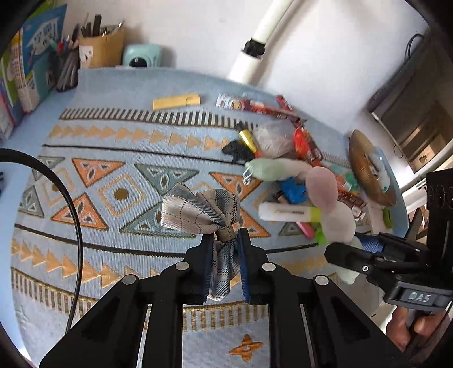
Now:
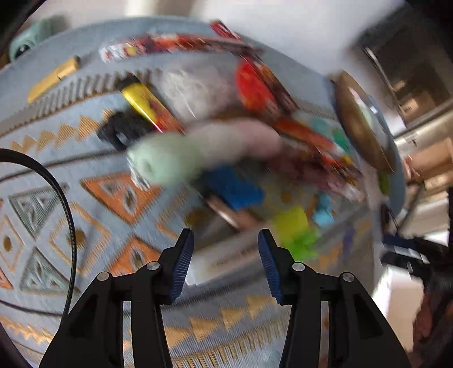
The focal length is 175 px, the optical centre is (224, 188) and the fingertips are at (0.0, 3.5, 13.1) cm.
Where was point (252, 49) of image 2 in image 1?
[301, 120]
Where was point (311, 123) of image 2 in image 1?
[331, 168]
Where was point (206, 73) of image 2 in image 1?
[278, 131]
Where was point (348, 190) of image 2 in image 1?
[353, 209]
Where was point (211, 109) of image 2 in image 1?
[279, 151]
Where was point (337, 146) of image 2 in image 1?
[348, 184]
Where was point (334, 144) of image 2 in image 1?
[346, 183]
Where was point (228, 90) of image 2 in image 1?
[288, 142]
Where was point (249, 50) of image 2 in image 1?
[299, 120]
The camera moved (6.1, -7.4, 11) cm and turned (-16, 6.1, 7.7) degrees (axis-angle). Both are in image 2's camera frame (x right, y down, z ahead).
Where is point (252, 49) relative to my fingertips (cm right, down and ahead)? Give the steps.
In image 1: (301, 120)
Lens distortion: too large to triangulate
Estimated depth: about 13.9 cm
Right of the camera: about 3.0 cm
Down from the camera: about -14.6 cm
Offset = (right, down, depth) - fingertips = (3.0, -14.6, 13.9) - (0.0, 3.5, 13.1) = (3.0, -18.1, 0.8) cm
Between the fingers? no
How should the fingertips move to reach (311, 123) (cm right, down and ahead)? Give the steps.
In image 1: (331, 168)
Lens distortion: large, but it has little effect on this depth
Without the rotation = (331, 168) rotated by (16, -6.1, -7.7) degrees = (308, 105)
Disparity in y = 105 - 123 = -18 px
Pixels from centre = 105 - 188 = -83 px
Depth = (focal length * move down - pixels from centre * move ahead) / disparity = (175 * (-7.4) - (-83) * 11) / (-18) = (-1295 - (-913)) / (-18) = -382 / (-18) = 21.2 cm
Right of the camera: about 12.3 cm
Down from the camera: about -9.2 cm
Offset = (right, down, depth) - fingertips = (12.3, -9.2, 21.2) - (0.0, 3.5, 13.1) = (12.3, -12.7, 8.1) cm
Between the fingers? no
